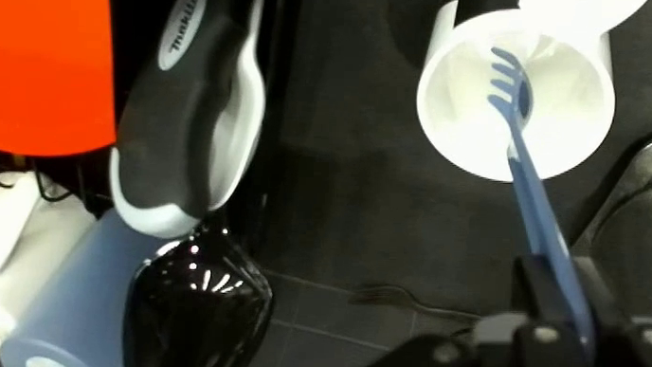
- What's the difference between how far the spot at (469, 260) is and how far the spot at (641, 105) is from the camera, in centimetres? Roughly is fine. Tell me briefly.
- It's 13 cm deeper.
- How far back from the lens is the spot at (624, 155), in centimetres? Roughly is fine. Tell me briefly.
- Approximately 43 cm.
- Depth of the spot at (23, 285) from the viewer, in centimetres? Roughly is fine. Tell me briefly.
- Looks like 47 cm.
